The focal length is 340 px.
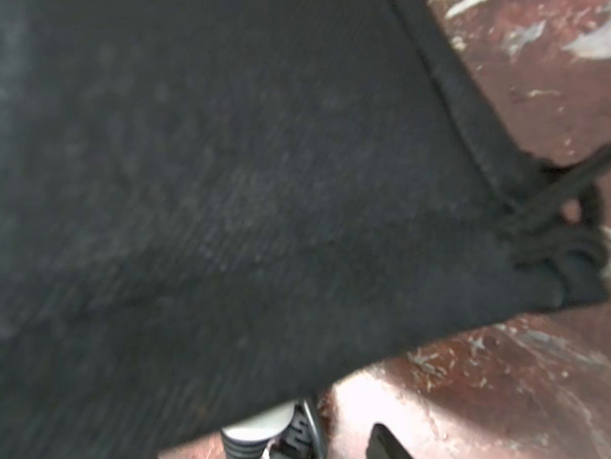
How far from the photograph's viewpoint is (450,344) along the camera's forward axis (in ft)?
0.394

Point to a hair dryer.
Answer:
(250, 434)

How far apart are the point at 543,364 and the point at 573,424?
0.060 ft

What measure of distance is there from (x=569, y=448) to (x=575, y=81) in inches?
3.95

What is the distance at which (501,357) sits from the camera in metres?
0.116

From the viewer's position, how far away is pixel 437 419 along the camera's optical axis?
0.404 feet

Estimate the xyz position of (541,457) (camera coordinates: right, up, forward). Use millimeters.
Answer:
(73, -67, 115)

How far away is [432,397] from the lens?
123 mm

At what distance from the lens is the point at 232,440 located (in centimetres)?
10.7

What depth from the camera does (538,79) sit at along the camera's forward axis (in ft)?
0.357

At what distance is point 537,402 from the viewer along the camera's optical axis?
0.114 meters

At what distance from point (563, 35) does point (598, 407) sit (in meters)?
0.099

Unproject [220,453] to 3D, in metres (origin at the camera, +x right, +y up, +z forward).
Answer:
(-0.041, -0.099, 0.153)

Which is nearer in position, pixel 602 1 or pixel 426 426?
pixel 602 1

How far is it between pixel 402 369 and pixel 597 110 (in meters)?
0.090

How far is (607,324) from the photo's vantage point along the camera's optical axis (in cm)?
10.8
